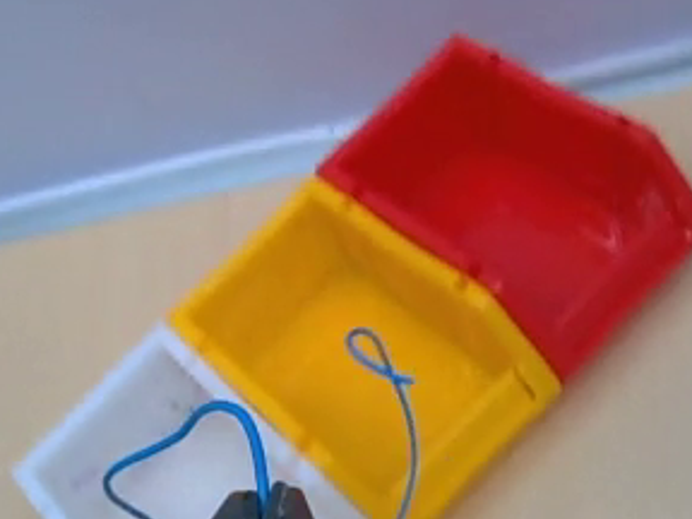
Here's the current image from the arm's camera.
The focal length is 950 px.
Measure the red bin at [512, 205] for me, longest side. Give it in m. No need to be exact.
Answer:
0.18
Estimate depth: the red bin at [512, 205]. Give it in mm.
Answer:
561
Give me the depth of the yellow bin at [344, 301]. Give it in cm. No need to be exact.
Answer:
57
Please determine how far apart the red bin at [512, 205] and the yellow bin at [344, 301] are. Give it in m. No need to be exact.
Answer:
0.11
